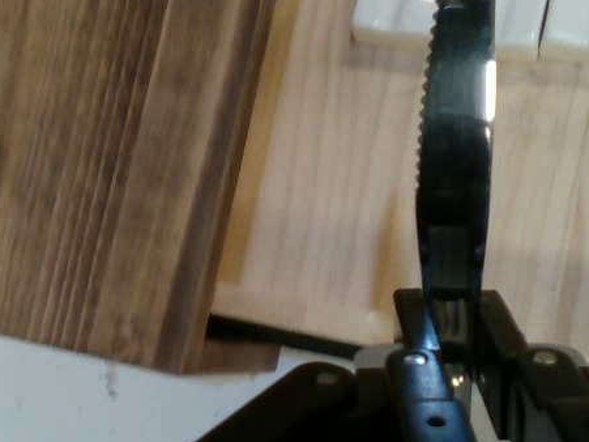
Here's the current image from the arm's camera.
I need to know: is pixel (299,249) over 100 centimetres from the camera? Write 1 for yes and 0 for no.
0
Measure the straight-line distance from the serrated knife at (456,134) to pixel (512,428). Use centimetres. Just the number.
5.7
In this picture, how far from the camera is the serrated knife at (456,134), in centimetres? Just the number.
15.9
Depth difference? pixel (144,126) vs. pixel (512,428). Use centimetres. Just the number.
23.8
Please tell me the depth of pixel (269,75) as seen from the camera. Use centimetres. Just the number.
48.9
